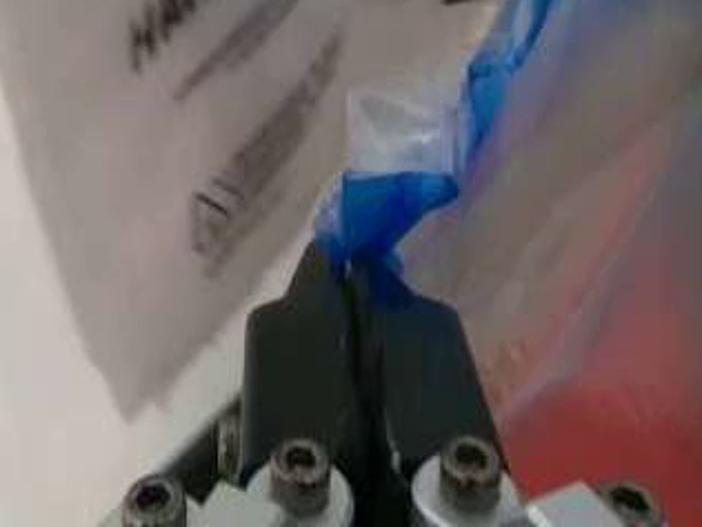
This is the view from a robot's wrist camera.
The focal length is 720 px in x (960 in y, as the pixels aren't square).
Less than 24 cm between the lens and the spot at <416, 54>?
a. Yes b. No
b
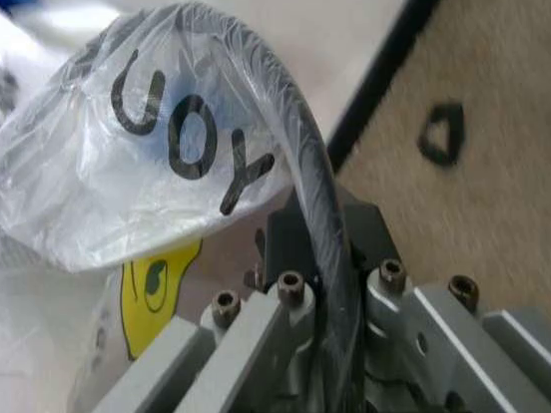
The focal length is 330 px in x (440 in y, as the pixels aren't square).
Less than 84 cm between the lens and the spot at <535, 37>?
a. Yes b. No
a
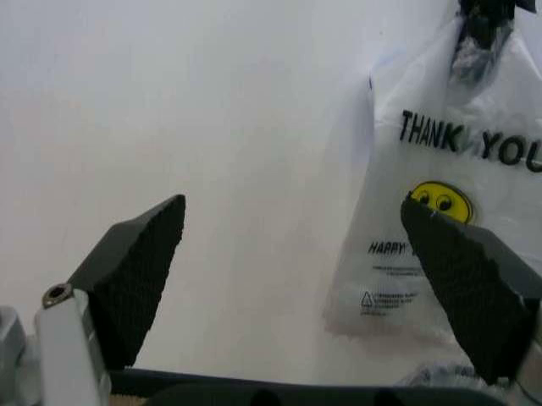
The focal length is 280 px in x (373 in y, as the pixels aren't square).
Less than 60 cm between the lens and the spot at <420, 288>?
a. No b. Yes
b
